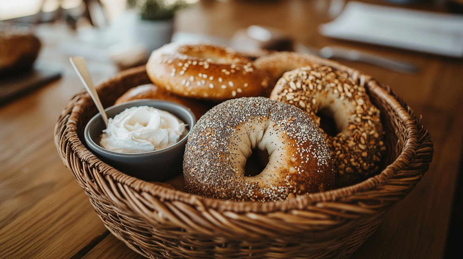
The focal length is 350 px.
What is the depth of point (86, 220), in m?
0.267
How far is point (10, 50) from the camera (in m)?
0.436
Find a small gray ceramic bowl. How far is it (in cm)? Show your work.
Position in the image: (146, 160)
Opposite edges: (86, 139), (183, 147)
Size in pixels = √((183 - 86)² + (147 - 139)²) = 97 px
Actual size ≈ 7.5 cm
Distance = focal length × actual size / size in pixels = 350 × 7.5 / 97 = 27.1 cm
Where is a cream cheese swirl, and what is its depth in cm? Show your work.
Position in the image: (142, 131)
Opposite edges: (102, 135), (186, 124)
Size in pixels = √((186 - 102)² + (135 - 124)²) = 85 px
Actual size ≈ 7.0 cm
Distance = focal length × actual size / size in pixels = 350 × 7.0 / 85 = 28.8 cm
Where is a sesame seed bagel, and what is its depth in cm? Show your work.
Position in the image: (261, 133)
Opposite edges: (186, 151), (329, 154)
Size in pixels = √((329 - 186)² + (154 - 151)²) = 143 px
Actual size ≈ 10.3 cm
Distance = focal length × actual size / size in pixels = 350 × 10.3 / 143 = 25.2 cm
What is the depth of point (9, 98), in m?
0.411
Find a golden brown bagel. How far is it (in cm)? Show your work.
Position in the image: (204, 72)
Opposite edges: (146, 64), (267, 82)
Size in pixels = √((267 - 146)² + (82 - 64)²) = 122 px
Actual size ≈ 11.3 cm
Distance = focal length × actual size / size in pixels = 350 × 11.3 / 122 = 32.4 cm
